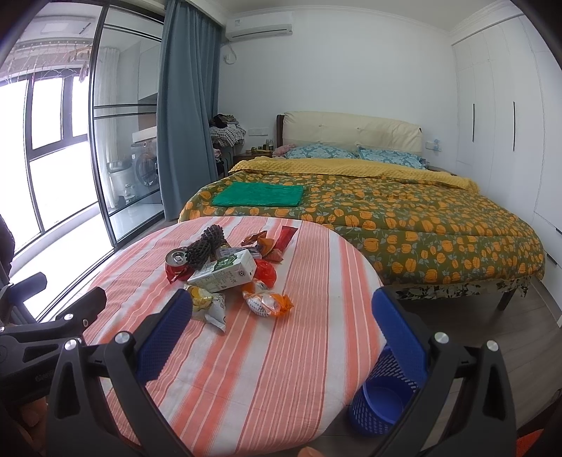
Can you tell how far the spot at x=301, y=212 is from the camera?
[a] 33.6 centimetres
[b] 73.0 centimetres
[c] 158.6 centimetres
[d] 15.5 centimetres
b
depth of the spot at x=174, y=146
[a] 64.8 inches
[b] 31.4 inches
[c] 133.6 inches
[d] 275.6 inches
a
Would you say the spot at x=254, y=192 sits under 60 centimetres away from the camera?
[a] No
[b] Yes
a
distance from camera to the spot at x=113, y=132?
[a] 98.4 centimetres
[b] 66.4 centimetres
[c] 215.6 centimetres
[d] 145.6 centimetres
c
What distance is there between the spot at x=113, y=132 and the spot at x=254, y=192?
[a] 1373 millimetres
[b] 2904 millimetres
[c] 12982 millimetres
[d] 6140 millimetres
b
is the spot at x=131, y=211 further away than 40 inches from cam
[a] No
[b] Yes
b
